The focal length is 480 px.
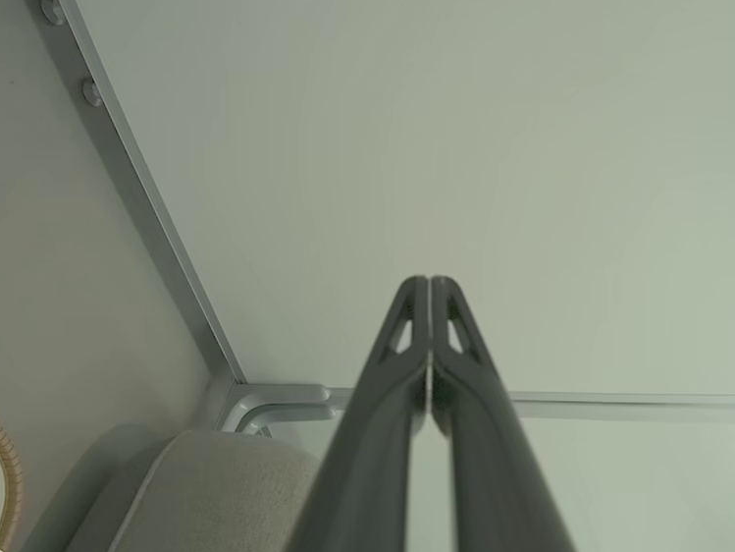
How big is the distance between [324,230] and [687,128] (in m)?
0.462

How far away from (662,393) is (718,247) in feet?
1.043

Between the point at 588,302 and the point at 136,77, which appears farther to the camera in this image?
the point at 588,302

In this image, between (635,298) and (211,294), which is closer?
(635,298)

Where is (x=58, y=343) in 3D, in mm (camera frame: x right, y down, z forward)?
(-380, 83, 623)

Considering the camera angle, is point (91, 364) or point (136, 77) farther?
point (91, 364)

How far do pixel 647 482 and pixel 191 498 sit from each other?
2.827ft

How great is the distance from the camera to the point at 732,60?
439 mm

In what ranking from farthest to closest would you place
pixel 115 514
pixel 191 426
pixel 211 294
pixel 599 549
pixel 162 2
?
pixel 599 549 → pixel 191 426 → pixel 211 294 → pixel 115 514 → pixel 162 2

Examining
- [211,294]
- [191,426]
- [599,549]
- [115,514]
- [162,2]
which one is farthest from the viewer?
[599,549]

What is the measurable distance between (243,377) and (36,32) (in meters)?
0.605

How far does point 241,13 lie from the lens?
0.513m

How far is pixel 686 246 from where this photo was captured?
22.87 inches

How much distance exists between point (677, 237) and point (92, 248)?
30.54 inches

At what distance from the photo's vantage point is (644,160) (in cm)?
52.4

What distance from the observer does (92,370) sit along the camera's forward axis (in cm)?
67.7

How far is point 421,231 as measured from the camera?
65.0cm

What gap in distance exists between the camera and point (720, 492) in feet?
2.990

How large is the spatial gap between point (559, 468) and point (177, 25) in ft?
3.195

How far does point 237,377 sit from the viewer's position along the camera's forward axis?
0.918 meters

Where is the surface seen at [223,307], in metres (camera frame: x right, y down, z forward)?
(-0.232, 0.051, 0.807)

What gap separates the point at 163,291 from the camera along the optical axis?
32.56 inches

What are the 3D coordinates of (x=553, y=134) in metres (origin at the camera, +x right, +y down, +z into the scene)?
(0.215, -0.164, 0.528)
